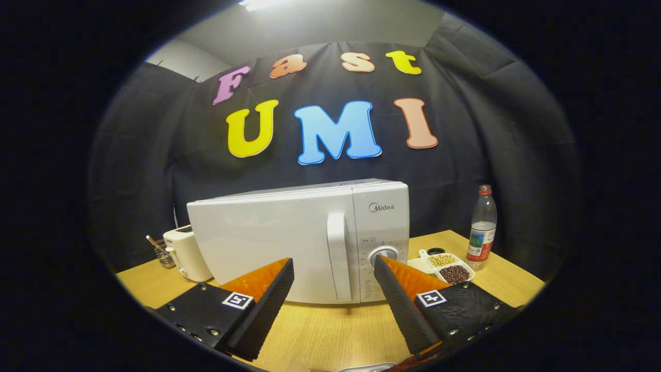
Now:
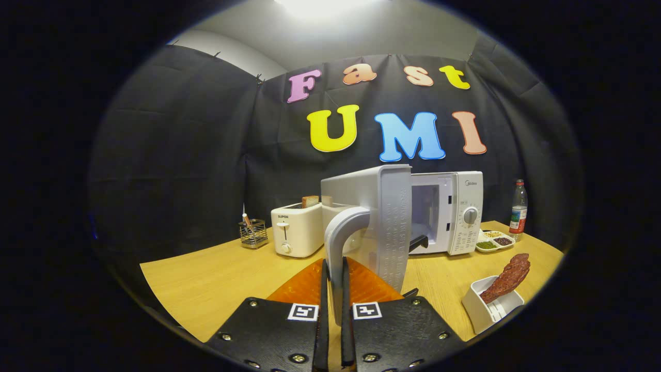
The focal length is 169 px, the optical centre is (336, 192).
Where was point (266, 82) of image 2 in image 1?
[201, 84]
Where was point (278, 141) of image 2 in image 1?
[199, 149]
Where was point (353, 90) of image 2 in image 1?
[278, 84]
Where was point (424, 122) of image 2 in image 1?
[355, 113]
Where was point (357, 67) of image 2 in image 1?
[288, 59]
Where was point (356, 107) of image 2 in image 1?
[275, 102]
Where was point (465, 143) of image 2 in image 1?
[409, 136]
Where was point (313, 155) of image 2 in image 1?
[231, 162]
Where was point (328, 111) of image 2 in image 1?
[247, 110]
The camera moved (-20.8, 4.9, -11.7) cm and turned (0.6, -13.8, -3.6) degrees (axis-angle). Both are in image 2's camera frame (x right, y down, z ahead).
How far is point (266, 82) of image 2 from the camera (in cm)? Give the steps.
In image 1: (201, 84)
Lens distortion: too large to triangulate
Depth by eye: about 108.4 cm
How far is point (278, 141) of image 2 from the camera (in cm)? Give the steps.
In image 1: (199, 149)
Lens distortion: too large to triangulate
Depth by eye: about 99.9 cm
